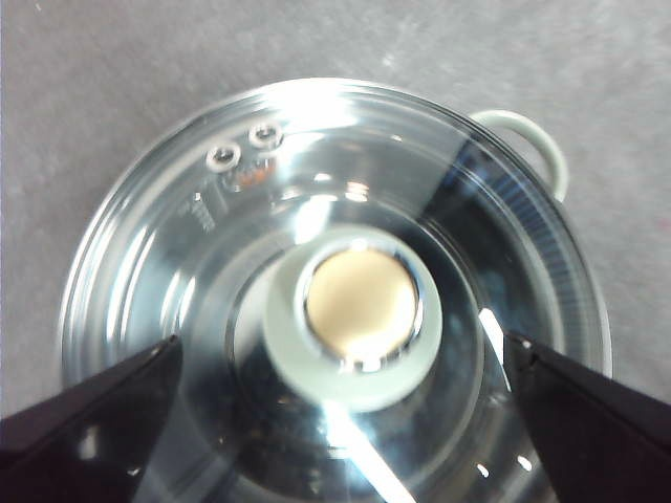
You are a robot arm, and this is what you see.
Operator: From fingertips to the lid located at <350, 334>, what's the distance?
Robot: It measures 1.2 inches.
